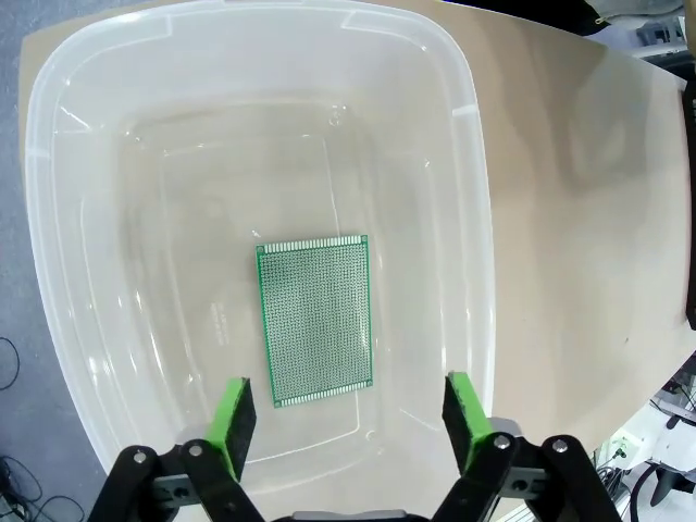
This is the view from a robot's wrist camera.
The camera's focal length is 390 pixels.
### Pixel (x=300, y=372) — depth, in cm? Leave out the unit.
27.4

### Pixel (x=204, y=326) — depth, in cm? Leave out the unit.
24.6

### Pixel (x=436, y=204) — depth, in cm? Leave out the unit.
22.3

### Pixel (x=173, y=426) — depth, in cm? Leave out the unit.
24.4

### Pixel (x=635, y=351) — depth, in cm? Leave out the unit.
48.4

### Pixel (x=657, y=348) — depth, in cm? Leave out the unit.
52.3

